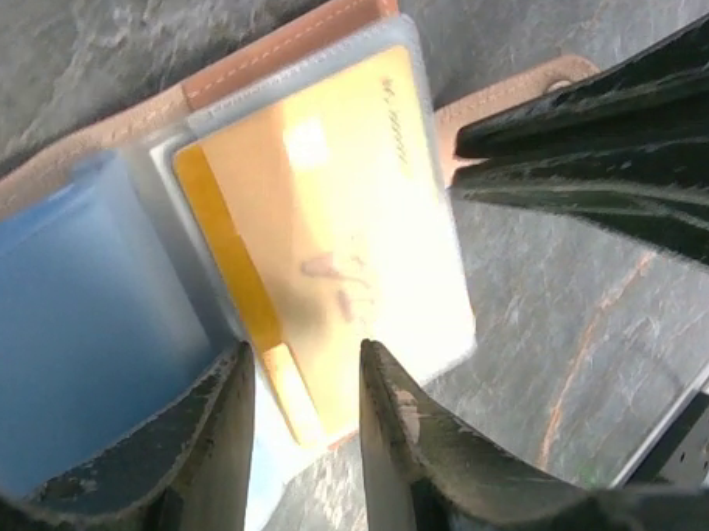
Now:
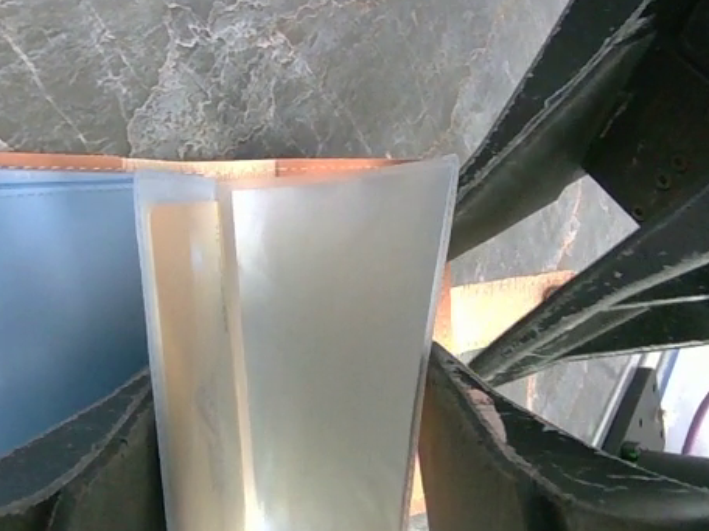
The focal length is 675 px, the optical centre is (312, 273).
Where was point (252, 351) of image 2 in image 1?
hidden
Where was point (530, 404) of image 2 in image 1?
[547, 446]
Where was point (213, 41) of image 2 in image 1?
[153, 34]
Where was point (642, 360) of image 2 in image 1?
[705, 385]
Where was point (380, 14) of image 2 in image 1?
out of view
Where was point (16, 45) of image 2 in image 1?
out of view
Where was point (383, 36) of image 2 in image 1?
[436, 12]
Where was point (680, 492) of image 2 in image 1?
on the gripper
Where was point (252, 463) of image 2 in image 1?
out of view
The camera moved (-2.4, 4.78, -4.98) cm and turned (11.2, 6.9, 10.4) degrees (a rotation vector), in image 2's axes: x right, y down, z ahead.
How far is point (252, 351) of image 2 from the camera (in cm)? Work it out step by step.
In image 1: hidden, so can't triangulate
Depth by eye: about 16.1 cm
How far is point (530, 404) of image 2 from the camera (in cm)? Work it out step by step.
In image 1: (547, 446)
Lens distortion: small
Without the rotation = (547, 446) rotated by (-11.2, -6.9, -10.4) degrees = (511, 545)
Parallax in y = 545 - 404 = 141 px
Pixels from centre = 545 - 273 = 272 px
Depth = (focal length * move down - pixels from centre * move ahead) / parallax = (675 * 4.78 - 272 * (-4.98)) / 141 = (3226.5 - (-1354.56)) / 141 = 4581.06 / 141 = 32.5 cm
